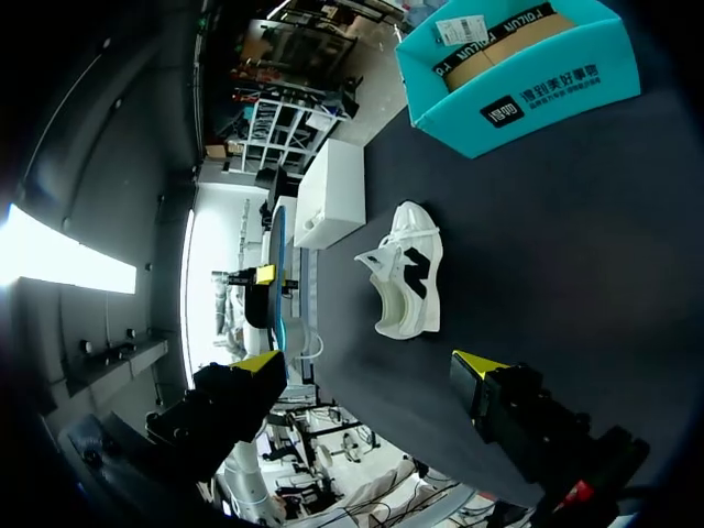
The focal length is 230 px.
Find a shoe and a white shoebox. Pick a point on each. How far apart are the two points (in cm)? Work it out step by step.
Shoe: at (404, 263), depth ≈ 42.9 cm
White shoebox: at (331, 209), depth ≈ 65.8 cm
Offset across the image ≈ 24.2 cm
Depth offset = 65.8 - 42.9 = 22.9 cm
Distance = √(offset across the image² + depth offset²) = √(24.2² + 22.9²) = 33.3 cm
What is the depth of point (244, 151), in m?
3.586
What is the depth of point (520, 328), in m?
0.293
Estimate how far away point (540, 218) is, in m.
0.271
